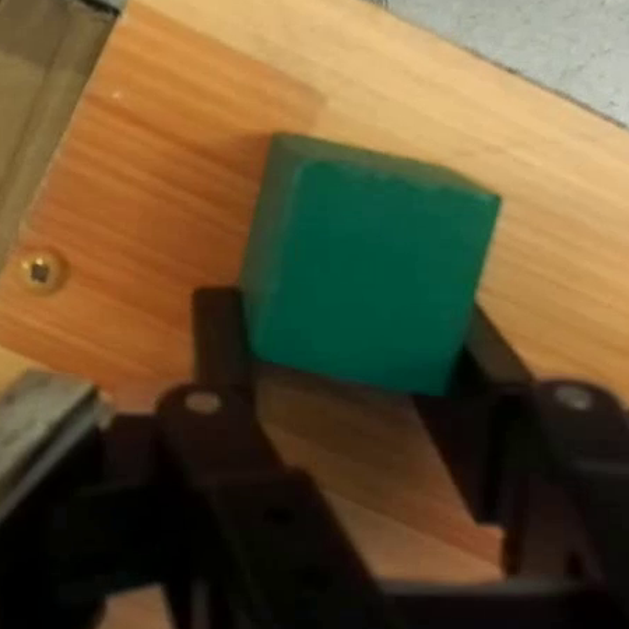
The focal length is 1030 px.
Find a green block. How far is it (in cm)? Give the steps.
Location: (371, 264)
Endpoints: (335, 378), (390, 157)
Size in the image = sqrt((390 - 335)^2 + (378 - 157)^2) = 228 px
Actual size: about 3.3 cm
Distance = focal length * actual size / size in the image = 1030 * 3.3 / 228 = 14.9 cm
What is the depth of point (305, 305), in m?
0.146
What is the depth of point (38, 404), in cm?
11.9
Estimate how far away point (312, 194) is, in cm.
14.3
